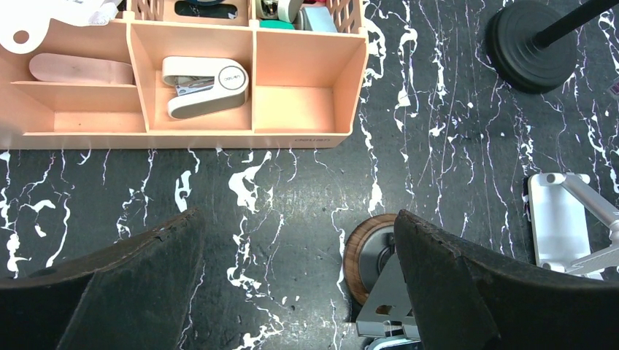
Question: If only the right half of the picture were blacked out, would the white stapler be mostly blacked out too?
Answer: No.

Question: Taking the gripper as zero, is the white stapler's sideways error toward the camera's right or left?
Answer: Left.

